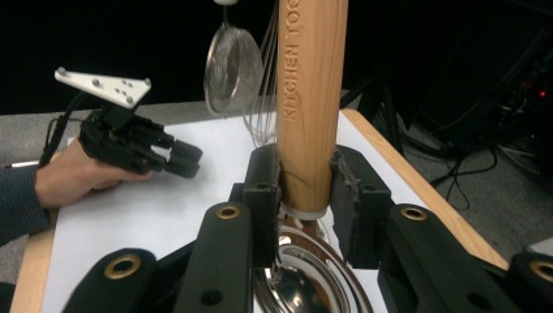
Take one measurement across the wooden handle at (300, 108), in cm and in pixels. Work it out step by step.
Physical size ≈ 1.9 cm
Edges: (278, 107), (338, 110)
Size in pixels = √((338 − 278)² + (110 − 107)²) = 60 px
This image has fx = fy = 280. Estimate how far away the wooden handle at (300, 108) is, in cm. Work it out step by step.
Distance = focal length × physical size ÷ size in pixels = 280 × 1.9 ÷ 60 = 8.9 cm
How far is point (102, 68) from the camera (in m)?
1.080
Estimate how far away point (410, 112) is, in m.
1.456
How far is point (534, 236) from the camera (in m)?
1.204
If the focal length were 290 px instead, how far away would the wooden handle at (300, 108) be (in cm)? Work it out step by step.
Distance = focal length × physical size ÷ size in pixels = 290 × 1.9 ÷ 60 = 9.2 cm
